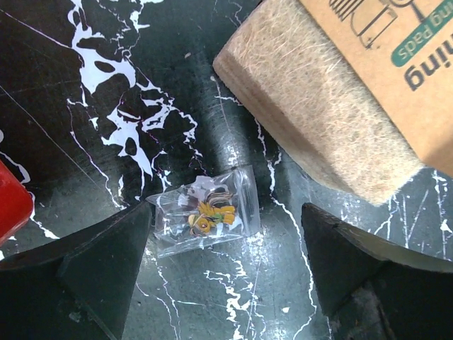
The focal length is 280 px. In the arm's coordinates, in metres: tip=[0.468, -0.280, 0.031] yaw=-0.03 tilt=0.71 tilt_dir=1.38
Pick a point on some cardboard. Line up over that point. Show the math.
Cardboard: at (395, 42)
Where the gripper would land: (221, 201)
Offset right in the picture ≈ 0.061 m
Offset up in the picture ≈ 0.077 m
Picture right, in the arm's axes = (cos(yaw), sin(yaw)) = (cos(-0.03), sin(-0.03)) = (1.000, -0.030)
Picture up, in the arm's axes = (-sin(yaw), cos(yaw)) = (0.030, 1.000)
Move = offset right × picture right + offset up × picture up = 0.061 × (1.000, -0.030) + 0.077 × (0.030, 1.000) = (0.063, 0.075) m
New position = tip + move = (0.468, -0.280) + (0.063, 0.075) = (0.531, -0.205) m
Length of the move = √(0.063² + 0.075²) = 0.098 m
Already lined up (within 0.02 m)? 0.098 ≥ 0.02, so no
